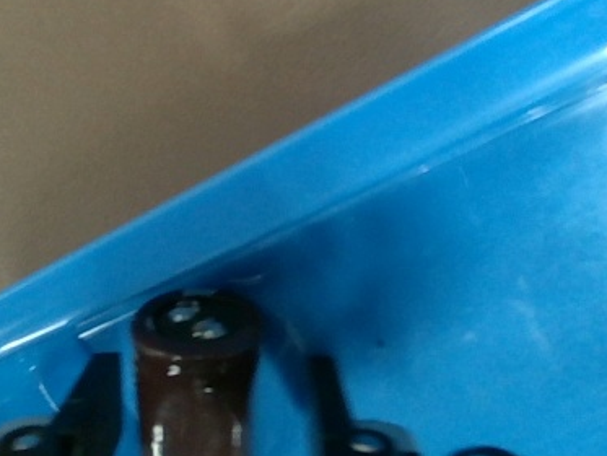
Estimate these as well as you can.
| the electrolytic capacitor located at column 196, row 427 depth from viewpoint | 0.134 m |
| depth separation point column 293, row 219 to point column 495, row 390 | 0.041 m |
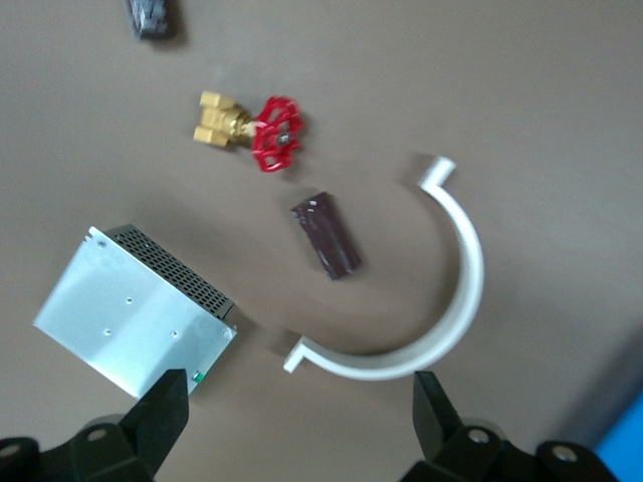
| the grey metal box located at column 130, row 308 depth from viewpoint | 0.288 m |
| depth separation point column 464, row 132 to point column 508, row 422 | 0.044 m |
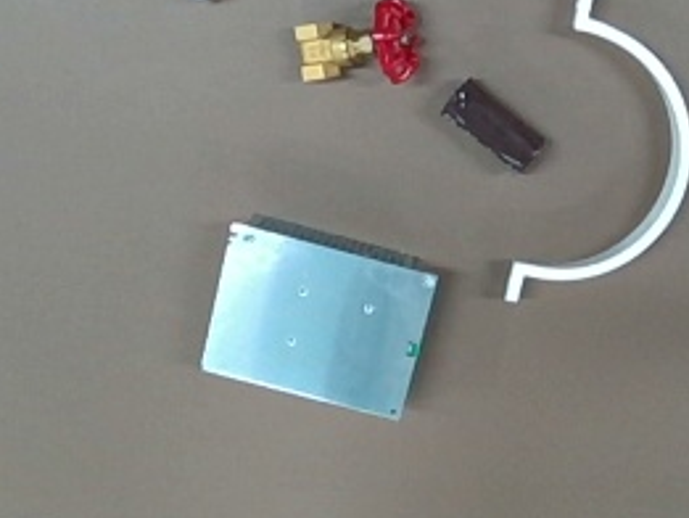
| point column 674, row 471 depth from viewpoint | 0.677 m |
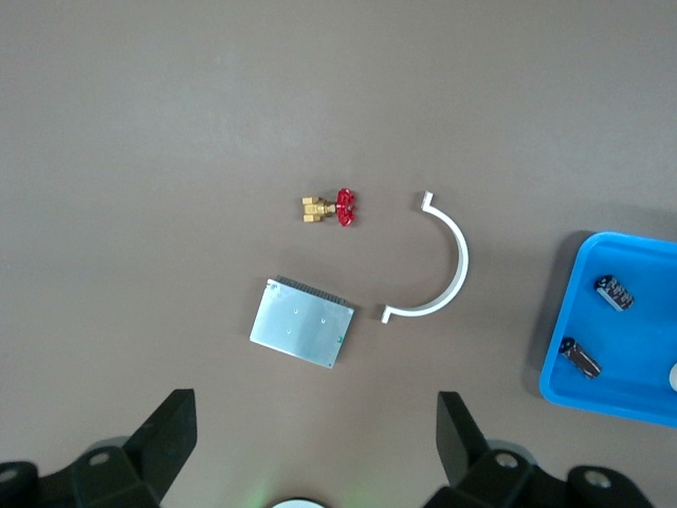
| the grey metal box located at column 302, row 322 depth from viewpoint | 0.592 m |
